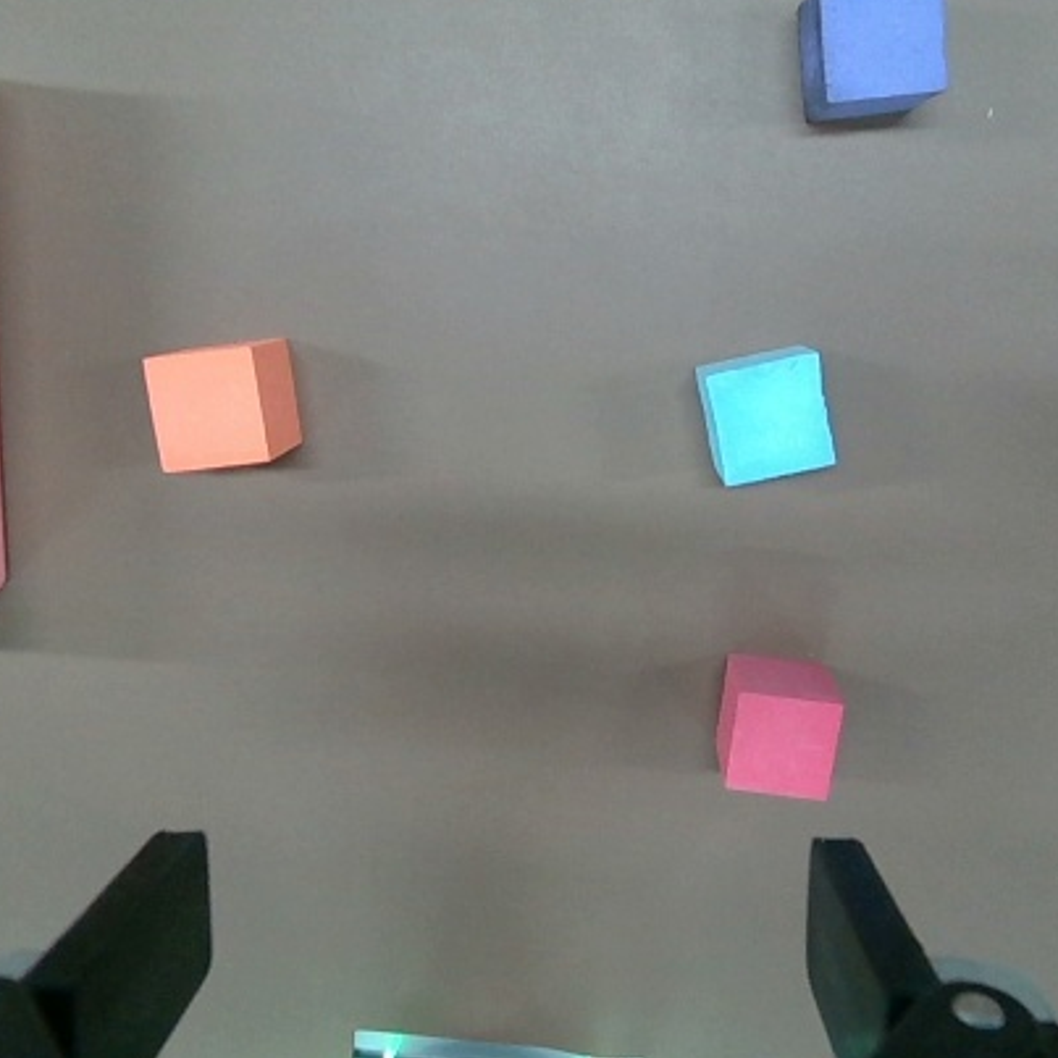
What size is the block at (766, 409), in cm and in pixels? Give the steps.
True size: about 6.3 cm
Edges: (756, 356), (779, 475)
Apparent size = sqrt((779 - 756)^2 + (475 - 356)^2) = 121 px
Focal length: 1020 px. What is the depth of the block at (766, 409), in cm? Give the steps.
Distance from the camera = focal length * true size / apparent size = 1020 * 6.3 / 121 = 53.1 cm
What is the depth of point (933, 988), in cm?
11.2
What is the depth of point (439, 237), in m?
0.572
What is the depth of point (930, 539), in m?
0.596
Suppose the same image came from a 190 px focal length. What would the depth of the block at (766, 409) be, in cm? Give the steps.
Distance from the camera = focal length * true size / apparent size = 190 * 6.3 / 121 = 9.9 cm
